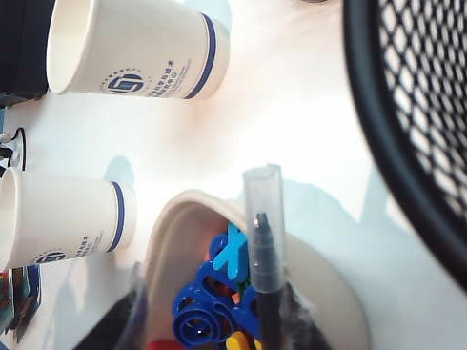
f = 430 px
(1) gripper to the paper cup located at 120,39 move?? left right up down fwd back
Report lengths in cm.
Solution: left 5.9; up 0.4; forward 13.9
